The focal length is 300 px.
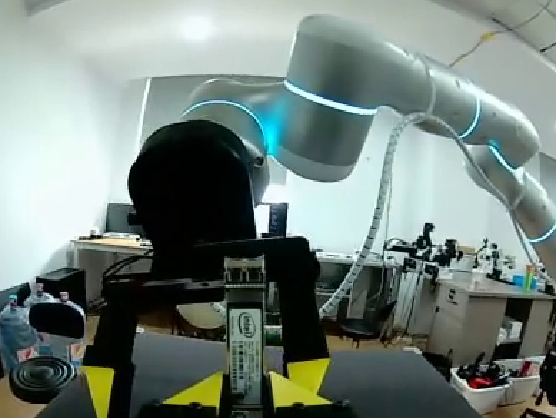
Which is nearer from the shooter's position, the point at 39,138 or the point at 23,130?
the point at 23,130

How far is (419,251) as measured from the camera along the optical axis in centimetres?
234.0

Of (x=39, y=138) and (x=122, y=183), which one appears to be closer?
(x=39, y=138)

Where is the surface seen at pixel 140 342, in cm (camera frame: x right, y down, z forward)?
(-28.8, 27.6, 53.9)

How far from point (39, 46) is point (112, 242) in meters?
1.919

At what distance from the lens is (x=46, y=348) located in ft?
4.293

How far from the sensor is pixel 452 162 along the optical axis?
2.992m

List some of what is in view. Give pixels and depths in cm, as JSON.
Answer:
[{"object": "optical module", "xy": [243, 327], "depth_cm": 9.8}]

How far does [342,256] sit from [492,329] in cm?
144.8

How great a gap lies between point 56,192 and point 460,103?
276.3 cm

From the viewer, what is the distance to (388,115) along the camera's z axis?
3091 mm

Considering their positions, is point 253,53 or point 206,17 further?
point 253,53

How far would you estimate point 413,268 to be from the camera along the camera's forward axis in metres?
2.321

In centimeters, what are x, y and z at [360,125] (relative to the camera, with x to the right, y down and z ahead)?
(8.3, -8.5, 28.5)

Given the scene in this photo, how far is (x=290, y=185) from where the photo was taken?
3018 millimetres

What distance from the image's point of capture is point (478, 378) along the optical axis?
133.5 cm

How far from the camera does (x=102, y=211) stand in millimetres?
2830

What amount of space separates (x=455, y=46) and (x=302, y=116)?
8.766 ft
